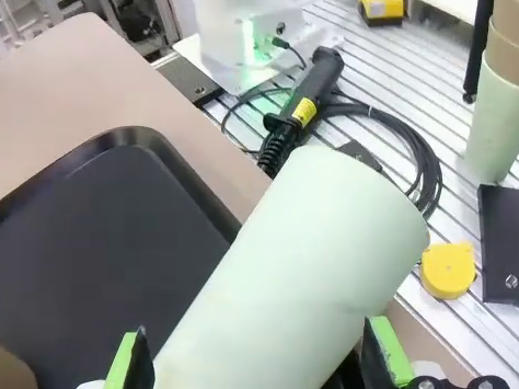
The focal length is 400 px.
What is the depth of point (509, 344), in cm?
33.2
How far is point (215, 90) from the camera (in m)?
0.60
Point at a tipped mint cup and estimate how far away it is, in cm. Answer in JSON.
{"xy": [298, 262], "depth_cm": 15.5}
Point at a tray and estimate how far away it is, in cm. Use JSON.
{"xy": [47, 262], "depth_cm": 27.9}
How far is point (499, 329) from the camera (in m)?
0.34
